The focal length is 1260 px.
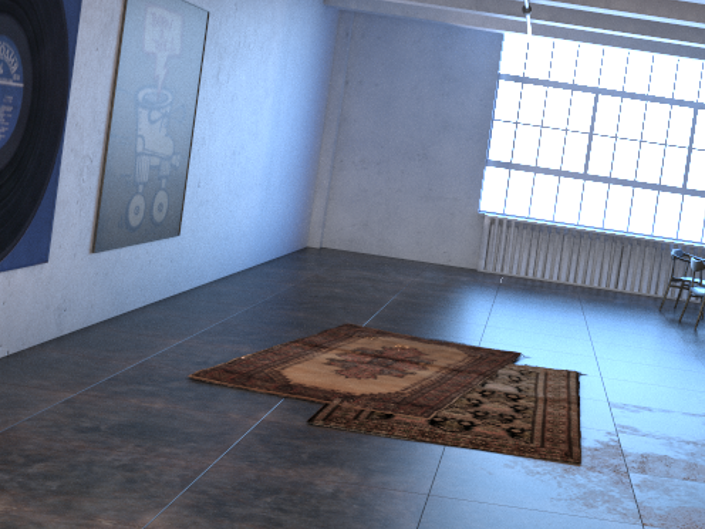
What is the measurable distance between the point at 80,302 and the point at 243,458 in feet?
11.6

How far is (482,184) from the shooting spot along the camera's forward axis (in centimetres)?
1899

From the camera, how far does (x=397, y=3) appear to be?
17.3m

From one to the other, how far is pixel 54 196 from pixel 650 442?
14.4 feet

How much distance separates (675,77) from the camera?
18.5 m

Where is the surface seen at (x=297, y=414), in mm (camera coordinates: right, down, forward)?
(-325, 922, 7948)

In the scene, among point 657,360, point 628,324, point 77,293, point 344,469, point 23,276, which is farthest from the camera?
point 628,324

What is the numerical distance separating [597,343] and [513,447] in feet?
17.3

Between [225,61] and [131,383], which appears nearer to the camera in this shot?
[131,383]

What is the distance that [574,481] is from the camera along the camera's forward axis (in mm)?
7048

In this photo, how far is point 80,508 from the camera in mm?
5695

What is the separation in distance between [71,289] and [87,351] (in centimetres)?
73

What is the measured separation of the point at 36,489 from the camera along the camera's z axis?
589 cm

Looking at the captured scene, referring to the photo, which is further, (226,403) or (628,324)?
(628,324)

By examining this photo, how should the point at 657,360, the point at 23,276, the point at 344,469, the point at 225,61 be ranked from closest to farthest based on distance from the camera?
the point at 344,469 → the point at 23,276 → the point at 657,360 → the point at 225,61

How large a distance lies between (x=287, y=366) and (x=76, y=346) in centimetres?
147

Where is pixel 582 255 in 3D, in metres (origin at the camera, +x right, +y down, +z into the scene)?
(3.41, -0.13, 18.58)

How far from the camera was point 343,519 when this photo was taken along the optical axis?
19.4 ft

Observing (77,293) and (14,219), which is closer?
(14,219)

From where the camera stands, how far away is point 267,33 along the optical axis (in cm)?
1452

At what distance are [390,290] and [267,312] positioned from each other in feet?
10.3

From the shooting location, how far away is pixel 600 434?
836cm

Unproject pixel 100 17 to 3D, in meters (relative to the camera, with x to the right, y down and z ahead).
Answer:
(-1.79, -1.77, 9.36)
